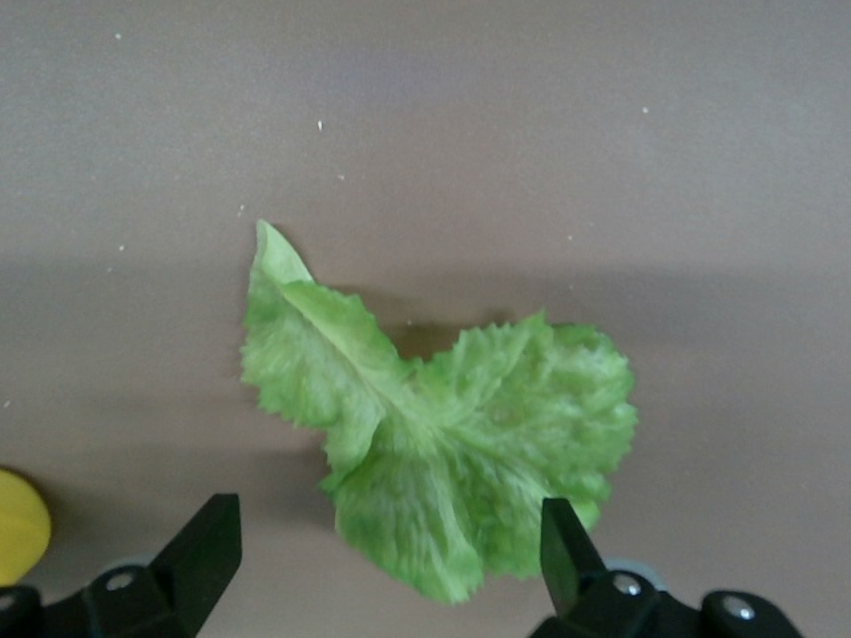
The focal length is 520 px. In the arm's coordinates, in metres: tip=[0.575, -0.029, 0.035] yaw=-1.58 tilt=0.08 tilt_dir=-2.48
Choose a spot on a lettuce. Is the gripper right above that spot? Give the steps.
Lettuce: at (447, 448)
Where the gripper would land: (395, 469)
Gap right in the image ≈ 0.020 m
Gap up in the image ≈ 0.007 m
Image right, in the arm's axes = (cos(yaw), sin(yaw)) = (cos(-1.58), sin(-1.58)) = (-0.009, -1.000)
Image up, in the arm's axes = (-sin(yaw), cos(yaw)) = (1.000, -0.009)
Move = gap right × image right + gap up × image up = 0.020 × (-0.009, -1.000) + 0.007 × (1.000, -0.009) = (0.007, -0.020) m
Goal = tip + move = (0.575, -0.029) + (0.007, -0.020) = (0.582, -0.049) m
Distance to move = √(0.007² + (-0.020)²) = 0.021 m
Lined up (within 0.02 m)? 0.021 ≥ 0.02, so no
